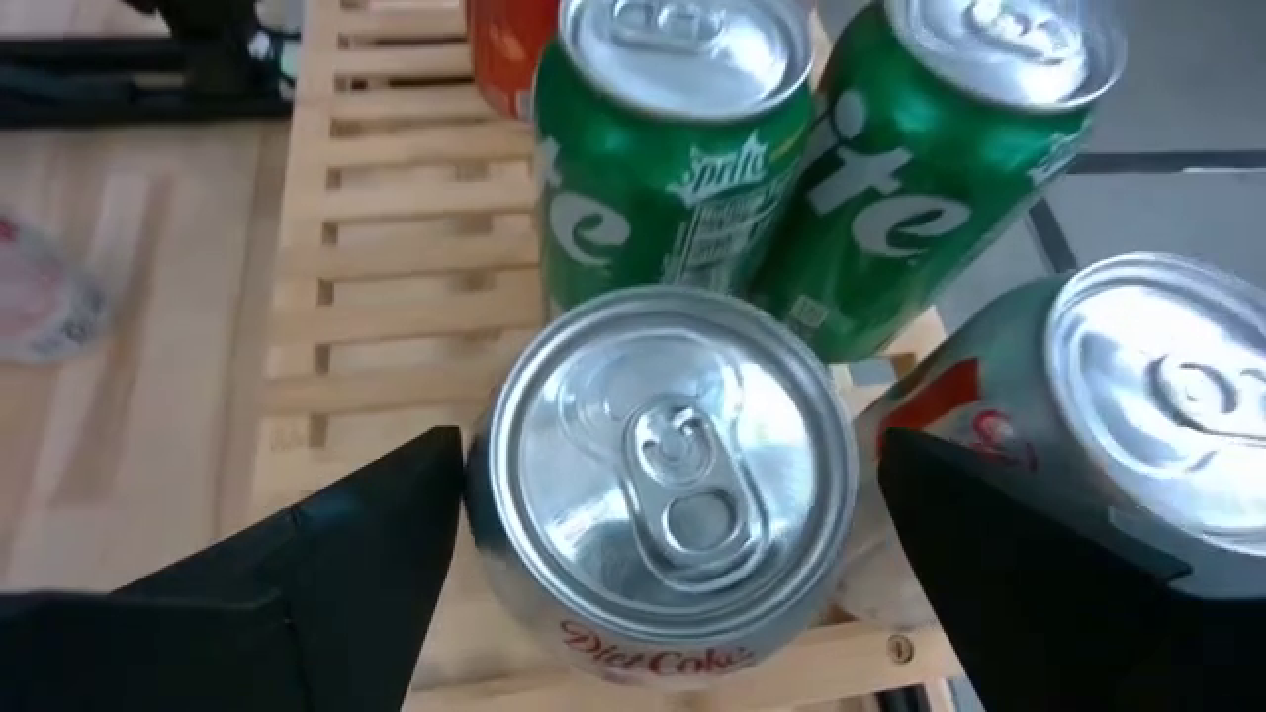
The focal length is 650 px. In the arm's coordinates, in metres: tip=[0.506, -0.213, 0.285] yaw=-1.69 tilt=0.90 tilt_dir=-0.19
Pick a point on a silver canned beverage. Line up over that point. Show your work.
Silver canned beverage: pixel (1096, 382)
Spot straight below the gripper: (690, 459)
Error right in the image ≈ 0.066 m
Error up in the image ≈ 0.009 m
Image right, in the arm's axes = (cos(yaw), sin(yaw)) = (cos(-1.69), sin(-1.69)) = (-0.119, -0.993)
Image up, in the arm's axes = (-sin(yaw), cos(yaw)) = (0.993, -0.119)
Move = error right × image right + error up × image up = 0.066 × (-0.119, -0.993) + 0.009 × (0.993, -0.119) = (0.001, -0.067) m
New position = tip + move = (0.506, -0.213) + (0.001, -0.067) = (0.507, -0.280) m
Distance to move = √(0.001² + (-0.067)²) = 0.067 m
Lined up before the move (within 0.02 m)? 0.067 ≥ 0.02, so no
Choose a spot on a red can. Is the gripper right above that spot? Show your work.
Red can: pixel (499, 50)
Spot straight below the gripper: (690, 459)
Error right in the image ≈ -0.055 m
Error up in the image ≈ 0.181 m
Image right, in the arm's axes = (cos(yaw), sin(yaw)) = (cos(-1.69), sin(-1.69)) = (-0.119, -0.993)
Image up, in the arm's axes = (-sin(yaw), cos(yaw)) = (0.993, -0.119)
Move = error right × image right + error up × image up = -0.055 × (-0.119, -0.993) + 0.181 × (0.993, -0.119) = (0.186, 0.033) m
New position = tip + move = (0.506, -0.213) + (0.186, 0.033) = (0.692, -0.180) m
Distance to move = √(0.186² + 0.033²) = 0.189 m
Lined up (within 0.02 m)? 0.189 ≥ 0.02, so no
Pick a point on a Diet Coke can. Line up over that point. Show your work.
Diet Coke can: pixel (50, 295)
Spot straight below the gripper: (690, 459)
Error right in the image ≈ -0.311 m
Error up in the image ≈ 0.164 m
Image right, in the arm's axes = (cos(yaw), sin(yaw)) = (cos(-1.69), sin(-1.69)) = (-0.119, -0.993)
Image up, in the arm's axes = (-sin(yaw), cos(yaw)) = (0.993, -0.119)
Move = error right × image right + error up × image up = -0.311 × (-0.119, -0.993) + 0.164 × (0.993, -0.119) = (0.200, 0.289) m
New position = tip + move = (0.506, -0.213) + (0.200, 0.289) = (0.706, 0.076) m
Distance to move = √(0.200² + 0.289²) = 0.351 m
Lined up before the move (within 0.02 m)? 0.351 ≥ 0.02, so no
